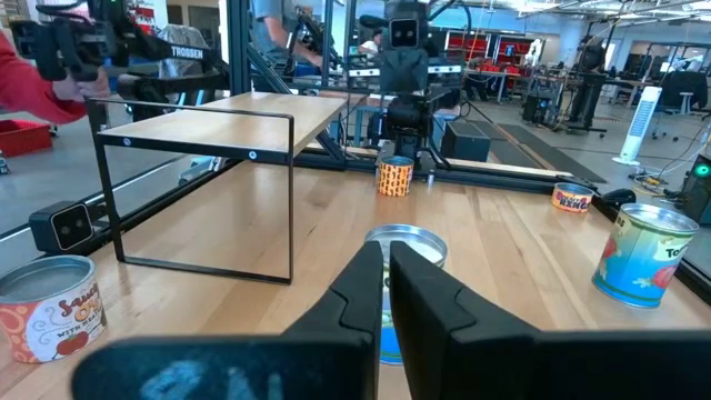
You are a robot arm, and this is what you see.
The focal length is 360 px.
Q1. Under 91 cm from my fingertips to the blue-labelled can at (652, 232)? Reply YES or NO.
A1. YES

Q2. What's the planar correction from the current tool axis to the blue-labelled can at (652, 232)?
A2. right: 29.5 cm, down: 11.0 cm

